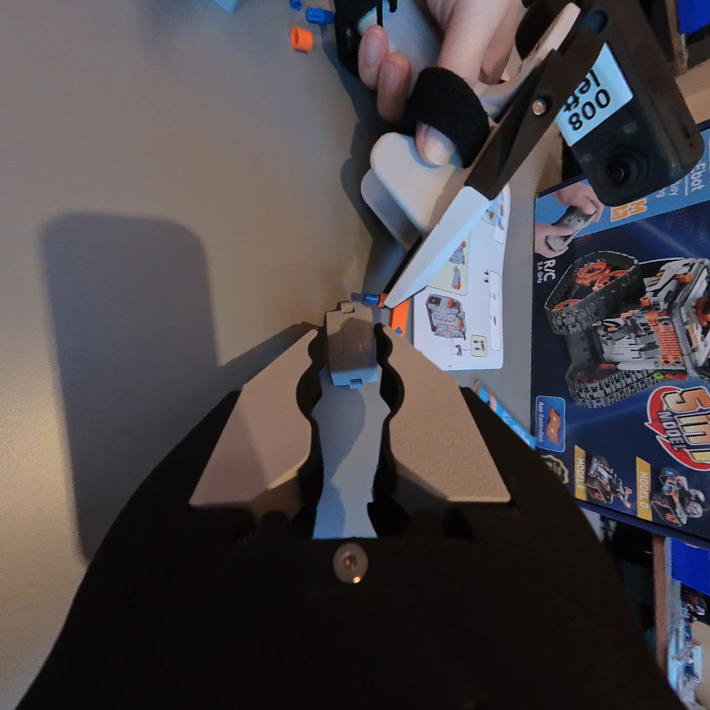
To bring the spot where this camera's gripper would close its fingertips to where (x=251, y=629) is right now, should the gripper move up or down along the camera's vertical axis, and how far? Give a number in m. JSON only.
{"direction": "down", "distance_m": 0.053}

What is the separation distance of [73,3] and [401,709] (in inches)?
7.78

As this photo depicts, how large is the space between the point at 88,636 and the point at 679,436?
342mm

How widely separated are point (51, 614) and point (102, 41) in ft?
0.621

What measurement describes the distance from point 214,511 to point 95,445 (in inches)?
2.73

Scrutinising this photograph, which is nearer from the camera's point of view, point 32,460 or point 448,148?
point 32,460

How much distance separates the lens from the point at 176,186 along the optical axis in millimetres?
116

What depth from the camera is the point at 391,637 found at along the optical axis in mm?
42

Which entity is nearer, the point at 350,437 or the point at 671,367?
the point at 350,437

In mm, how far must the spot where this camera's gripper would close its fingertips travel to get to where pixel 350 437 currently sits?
61

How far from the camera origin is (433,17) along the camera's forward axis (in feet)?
0.465

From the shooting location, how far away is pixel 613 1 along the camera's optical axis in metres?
0.137

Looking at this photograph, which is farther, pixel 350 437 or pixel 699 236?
pixel 699 236

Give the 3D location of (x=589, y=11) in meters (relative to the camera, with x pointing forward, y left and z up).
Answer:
(0.125, -0.098, 0.144)

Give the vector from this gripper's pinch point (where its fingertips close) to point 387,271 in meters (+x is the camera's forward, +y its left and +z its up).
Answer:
(0.034, -0.022, 0.039)

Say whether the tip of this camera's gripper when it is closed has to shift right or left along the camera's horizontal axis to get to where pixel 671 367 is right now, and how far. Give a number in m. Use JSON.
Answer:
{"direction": "right", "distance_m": 0.251}

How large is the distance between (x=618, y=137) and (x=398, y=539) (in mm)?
229

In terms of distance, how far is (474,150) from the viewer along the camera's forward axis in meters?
0.133

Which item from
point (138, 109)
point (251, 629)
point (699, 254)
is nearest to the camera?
point (251, 629)

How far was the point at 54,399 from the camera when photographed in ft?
0.308

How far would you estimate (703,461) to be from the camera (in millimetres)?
217

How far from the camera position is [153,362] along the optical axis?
0.363 ft

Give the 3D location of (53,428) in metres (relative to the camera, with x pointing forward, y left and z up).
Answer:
(0.094, 0.095, -0.023)

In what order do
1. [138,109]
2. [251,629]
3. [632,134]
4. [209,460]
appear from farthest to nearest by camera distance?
1. [632,134]
2. [138,109]
3. [209,460]
4. [251,629]

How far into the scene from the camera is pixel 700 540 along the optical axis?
0.710 feet

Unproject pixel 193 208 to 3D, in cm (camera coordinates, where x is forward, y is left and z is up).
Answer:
(12.0, 6.5, 5.9)

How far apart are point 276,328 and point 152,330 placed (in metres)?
0.048
